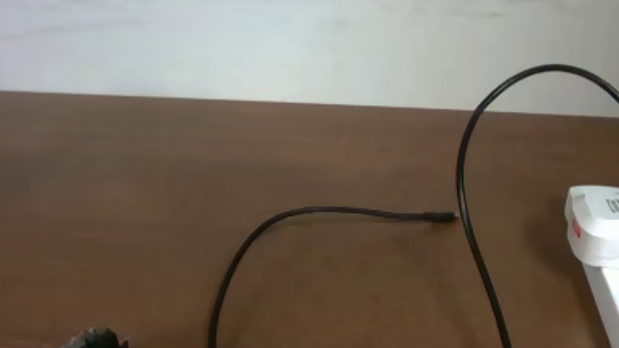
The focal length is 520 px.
If I'm looking through this camera, how far away is the spot at pixel (222, 98) (cm)?
About 65.3 centimetres

closer to camera: the spot at pixel (53, 287) or the spot at pixel (603, 13)?
The spot at pixel (53, 287)

Between the spot at pixel (127, 178) and the spot at pixel (286, 85), which is at greater depth?
The spot at pixel (286, 85)

What's the depth to the spot at pixel (560, 199) (cm)?
About 42.8 centimetres

What distance is the spot at pixel (239, 124) from the camera at (cm)?
About 59.2 centimetres

